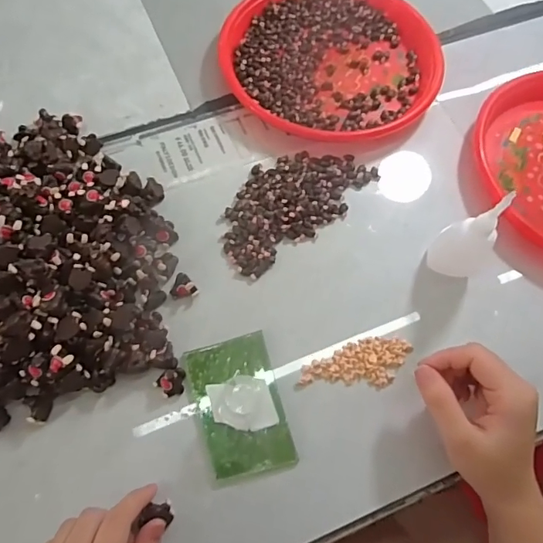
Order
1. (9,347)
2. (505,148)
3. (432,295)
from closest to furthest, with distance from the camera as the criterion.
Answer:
(9,347)
(432,295)
(505,148)

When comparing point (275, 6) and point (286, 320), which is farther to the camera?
point (275, 6)

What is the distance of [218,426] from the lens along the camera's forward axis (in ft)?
1.184

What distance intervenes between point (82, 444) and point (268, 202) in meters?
0.260

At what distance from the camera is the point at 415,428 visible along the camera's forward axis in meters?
0.378

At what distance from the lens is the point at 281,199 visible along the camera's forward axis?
44.1 cm

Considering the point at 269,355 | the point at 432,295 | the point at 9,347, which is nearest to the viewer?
the point at 9,347

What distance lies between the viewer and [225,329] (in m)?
0.400

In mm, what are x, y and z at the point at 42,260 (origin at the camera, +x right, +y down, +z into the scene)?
(-182, -9, 360)

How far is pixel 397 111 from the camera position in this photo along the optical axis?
0.496 meters

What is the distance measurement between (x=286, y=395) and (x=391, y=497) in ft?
0.351

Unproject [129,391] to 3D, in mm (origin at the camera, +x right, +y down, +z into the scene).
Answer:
(-115, 97, 371)

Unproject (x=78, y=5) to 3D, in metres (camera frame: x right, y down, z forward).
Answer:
(-0.227, -0.313, 0.524)

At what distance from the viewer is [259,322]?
0.404 metres

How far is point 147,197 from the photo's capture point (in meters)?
0.432

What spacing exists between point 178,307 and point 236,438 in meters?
0.120

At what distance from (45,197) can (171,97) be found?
0.184 metres

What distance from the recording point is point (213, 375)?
37.9 cm

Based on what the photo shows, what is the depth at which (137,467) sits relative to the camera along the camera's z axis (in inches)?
13.78

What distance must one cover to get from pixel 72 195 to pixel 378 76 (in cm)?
34.9

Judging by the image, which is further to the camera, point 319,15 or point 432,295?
point 319,15

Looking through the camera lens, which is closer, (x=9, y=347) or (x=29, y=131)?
(x=9, y=347)

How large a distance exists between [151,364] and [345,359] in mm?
160
